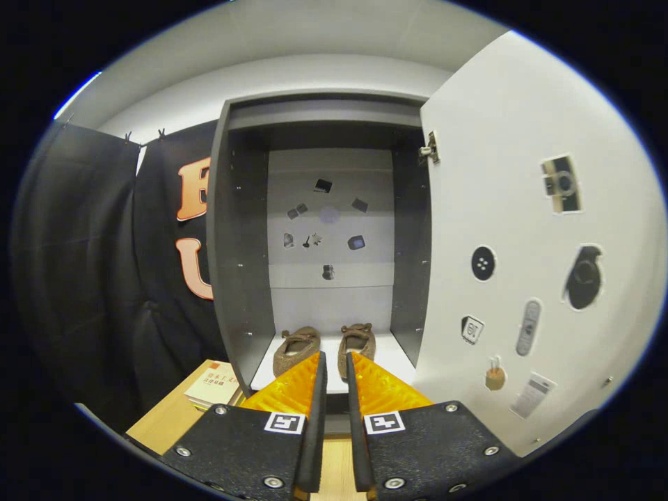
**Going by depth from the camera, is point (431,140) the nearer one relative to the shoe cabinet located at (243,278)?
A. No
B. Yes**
B

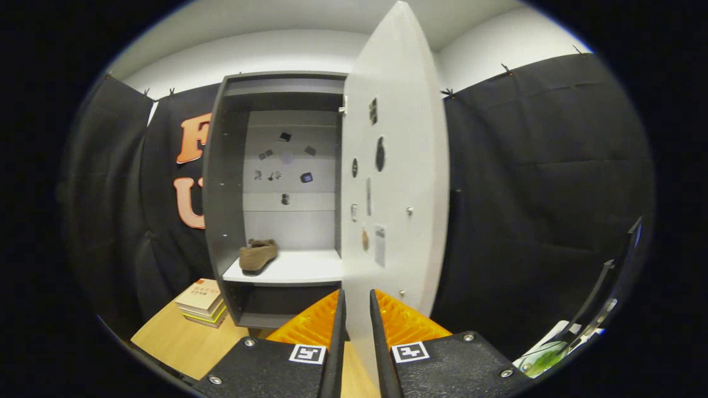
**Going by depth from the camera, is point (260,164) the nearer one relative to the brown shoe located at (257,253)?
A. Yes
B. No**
B

